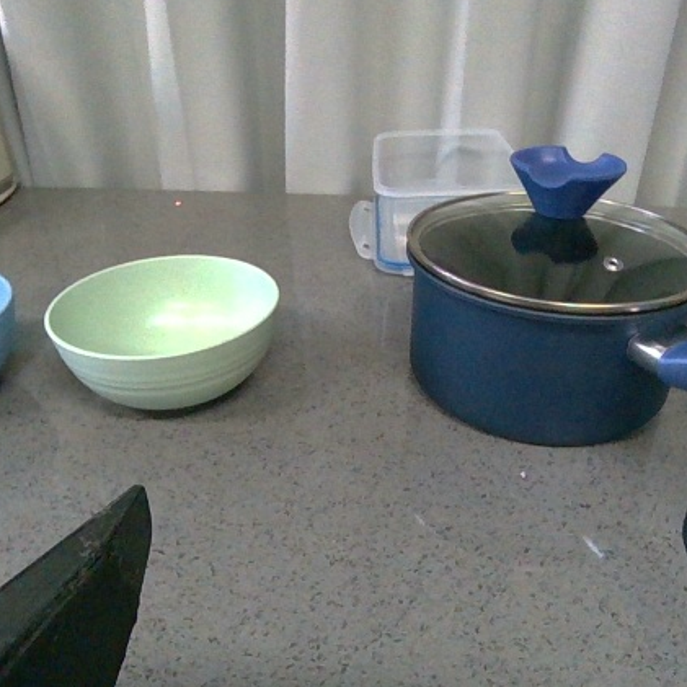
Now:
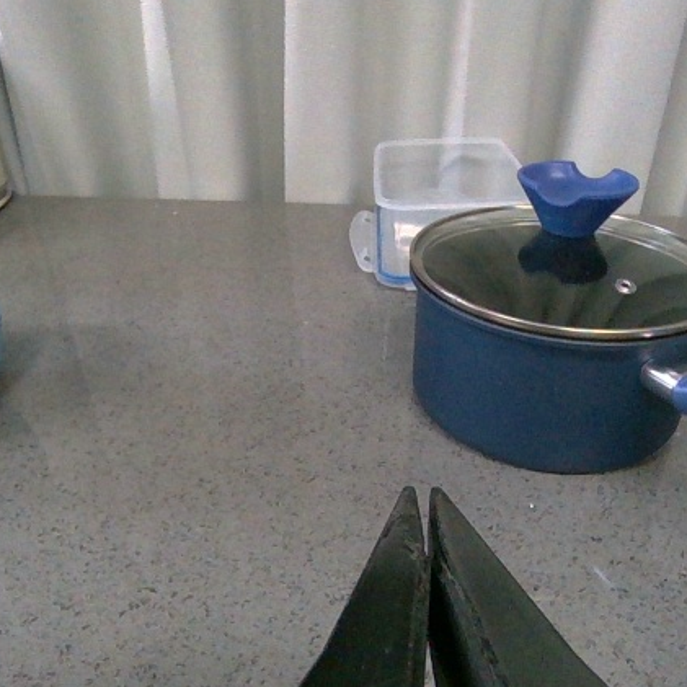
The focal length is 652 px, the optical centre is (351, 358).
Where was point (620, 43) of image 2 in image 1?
[614, 36]
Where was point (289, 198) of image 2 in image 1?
[290, 189]
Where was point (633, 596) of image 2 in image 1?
[619, 557]
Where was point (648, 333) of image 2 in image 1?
[634, 308]
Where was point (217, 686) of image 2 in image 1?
[222, 639]
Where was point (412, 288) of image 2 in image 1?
[409, 273]
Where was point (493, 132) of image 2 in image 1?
[490, 124]
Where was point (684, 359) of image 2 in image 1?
[670, 334]
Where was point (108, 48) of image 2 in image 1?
[112, 41]
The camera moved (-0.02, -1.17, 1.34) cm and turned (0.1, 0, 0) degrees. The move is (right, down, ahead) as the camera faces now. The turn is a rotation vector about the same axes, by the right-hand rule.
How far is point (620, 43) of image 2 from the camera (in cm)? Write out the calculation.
In image 1: (614, 36)
Lens distortion: small
With the camera's turn undone = (614, 36) rotated by (-0.1, 0, 0) degrees = (614, 37)
Parallax in x = 614 − 620 = -6 px, too small to triangulate
Depth ≈ 60.2 cm
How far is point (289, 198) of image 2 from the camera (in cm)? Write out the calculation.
In image 1: (290, 189)
Lens distortion: small
With the camera's turn undone = (290, 189) rotated by (-0.1, 0, 0) degrees = (290, 190)
Parallax in y = 190 − 198 = -8 px, too small to triangulate
Depth ≈ 72.5 cm
